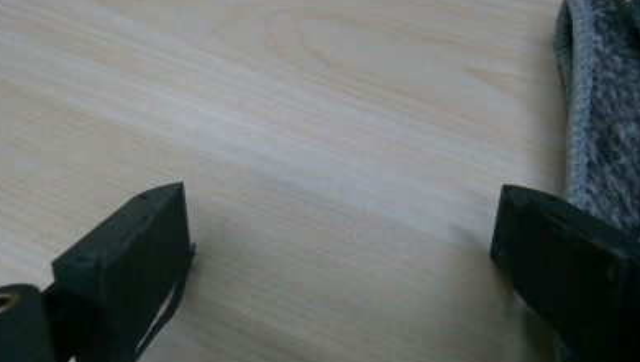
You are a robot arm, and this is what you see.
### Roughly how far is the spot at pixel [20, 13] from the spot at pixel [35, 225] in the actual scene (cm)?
10.5 centimetres

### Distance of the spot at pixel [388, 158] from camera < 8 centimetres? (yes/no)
no

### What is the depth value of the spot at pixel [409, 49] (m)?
0.142 metres

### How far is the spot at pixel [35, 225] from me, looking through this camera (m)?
0.103 metres

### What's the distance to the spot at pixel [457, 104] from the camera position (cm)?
13.0 centimetres

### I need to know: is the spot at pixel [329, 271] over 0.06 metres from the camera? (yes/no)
yes

